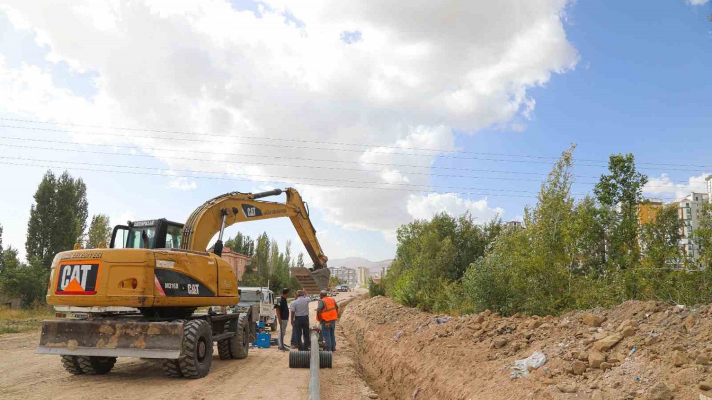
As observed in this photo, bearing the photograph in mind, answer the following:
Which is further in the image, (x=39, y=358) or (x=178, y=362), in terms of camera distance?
(x=39, y=358)

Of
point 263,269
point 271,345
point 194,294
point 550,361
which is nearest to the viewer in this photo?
point 550,361

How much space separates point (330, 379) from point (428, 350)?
342 centimetres

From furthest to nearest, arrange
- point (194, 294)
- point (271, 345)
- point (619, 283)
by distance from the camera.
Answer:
point (271, 345) > point (619, 283) > point (194, 294)

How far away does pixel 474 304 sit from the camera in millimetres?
16562

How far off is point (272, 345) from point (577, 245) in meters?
10.4

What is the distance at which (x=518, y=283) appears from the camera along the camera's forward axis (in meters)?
15.3

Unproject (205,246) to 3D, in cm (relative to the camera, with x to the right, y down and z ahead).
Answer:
(-381, 118, 1290)

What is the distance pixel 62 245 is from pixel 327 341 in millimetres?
37906

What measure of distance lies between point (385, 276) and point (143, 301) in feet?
116

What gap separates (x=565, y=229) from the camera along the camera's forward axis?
15.5 meters

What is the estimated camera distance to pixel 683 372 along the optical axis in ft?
22.1

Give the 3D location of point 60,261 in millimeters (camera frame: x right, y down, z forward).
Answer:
(-5690, 1185, 9820)

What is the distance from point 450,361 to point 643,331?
14.6ft

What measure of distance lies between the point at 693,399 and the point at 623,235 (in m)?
8.67

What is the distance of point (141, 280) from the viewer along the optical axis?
9508mm

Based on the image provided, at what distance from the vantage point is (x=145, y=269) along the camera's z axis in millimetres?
9562

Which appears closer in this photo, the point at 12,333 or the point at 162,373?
the point at 162,373

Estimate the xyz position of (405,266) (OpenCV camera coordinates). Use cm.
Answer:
(352, 474, 3600)

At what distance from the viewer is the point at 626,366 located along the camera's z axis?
757 centimetres

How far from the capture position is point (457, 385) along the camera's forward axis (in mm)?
10336

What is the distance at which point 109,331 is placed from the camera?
9.51 metres

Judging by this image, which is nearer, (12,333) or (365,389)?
(365,389)
